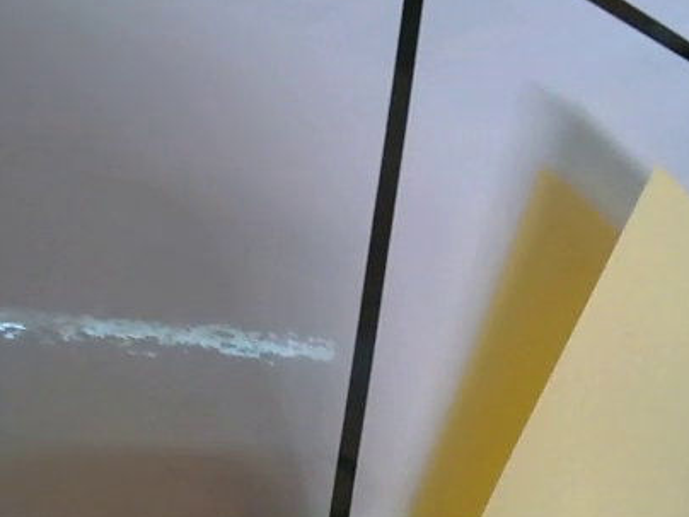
Question: How far away from the viewer does the spot at pixel x=551, y=417 sit? Tell me briefly.
Answer: The spot at pixel x=551, y=417 sits about 0.126 m away.

Question: The spot at pixel x=510, y=89 and the spot at pixel x=304, y=46: which is further from the camera? Tell me briefly.
Answer: Probably the spot at pixel x=510, y=89.

Question: what depth is the spot at pixel x=500, y=169 at
Tell me briefly.
Answer: Roughly 0.118 m from the viewpoint.

Question: Check whether the distance from the camera to the spot at pixel x=386, y=191 exceeds 0.05 m. Return a boolean.
Answer: True

Question: distance the spot at pixel x=551, y=417 and the spot at pixel x=500, y=169
Tell me briefly.
Answer: That's roughly 0.047 m.

